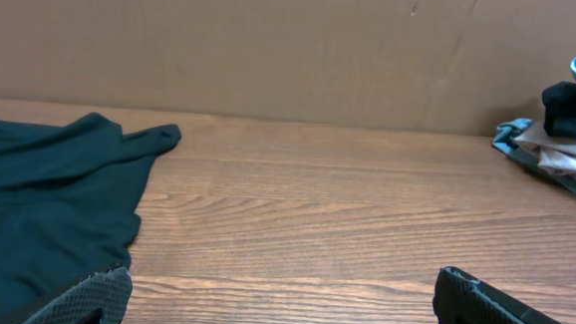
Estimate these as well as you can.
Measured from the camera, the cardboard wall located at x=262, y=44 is 21.1 in away.
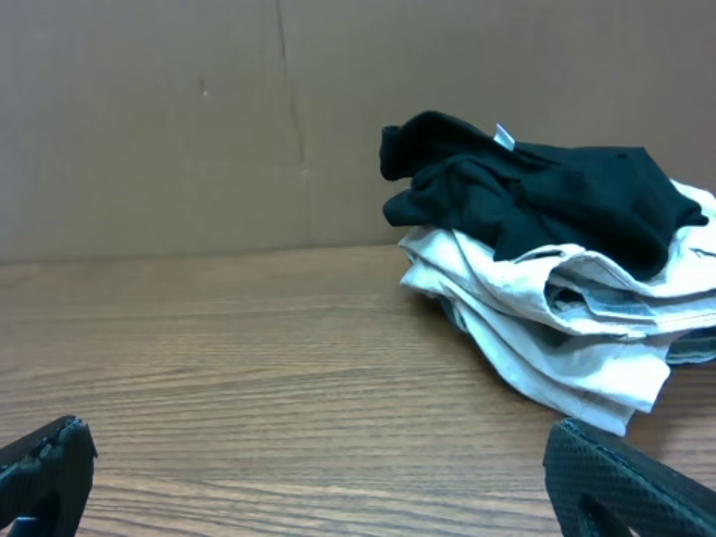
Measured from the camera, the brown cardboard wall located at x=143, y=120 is 22.2 in away.
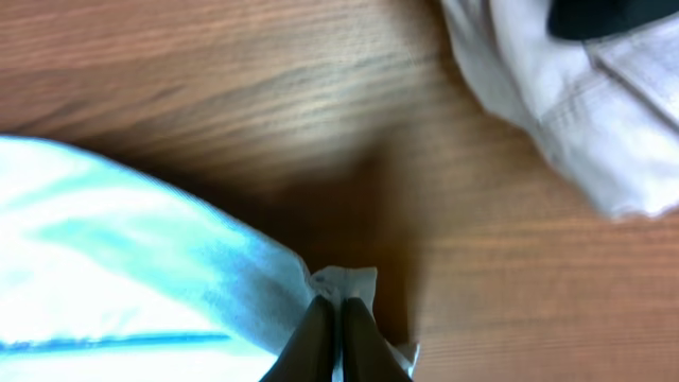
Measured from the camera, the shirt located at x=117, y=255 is 10.4 in away.
